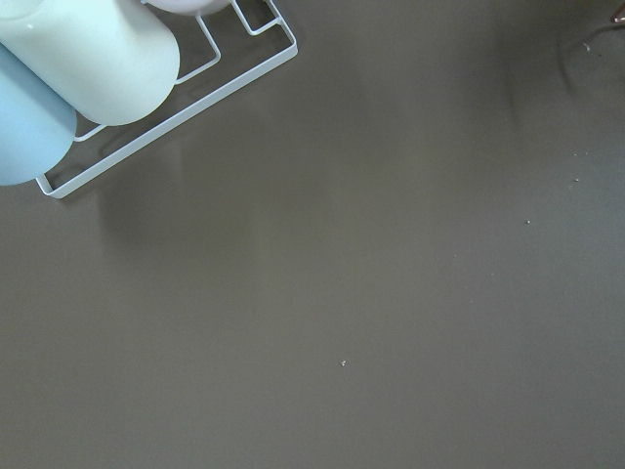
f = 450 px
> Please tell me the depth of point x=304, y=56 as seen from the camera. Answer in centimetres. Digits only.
36.8
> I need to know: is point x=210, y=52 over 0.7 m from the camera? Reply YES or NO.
NO.
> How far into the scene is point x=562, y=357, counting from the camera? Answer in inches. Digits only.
12.8
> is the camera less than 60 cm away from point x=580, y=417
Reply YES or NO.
YES.
